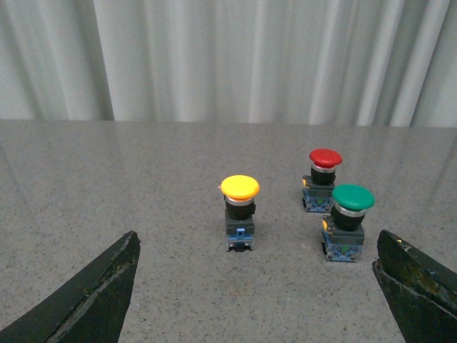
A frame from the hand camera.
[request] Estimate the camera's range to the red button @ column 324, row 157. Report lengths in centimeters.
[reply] Somewhere near 34.1 cm.
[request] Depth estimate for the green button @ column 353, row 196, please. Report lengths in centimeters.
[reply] Around 26.1 cm.
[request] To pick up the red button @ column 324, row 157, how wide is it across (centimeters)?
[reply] Somewhere near 3.5 cm.
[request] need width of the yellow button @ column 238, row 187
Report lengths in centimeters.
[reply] The yellow button @ column 238, row 187: about 3.9 cm.
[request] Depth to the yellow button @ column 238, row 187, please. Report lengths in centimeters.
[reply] The camera is 28.5 cm from the yellow button @ column 238, row 187.
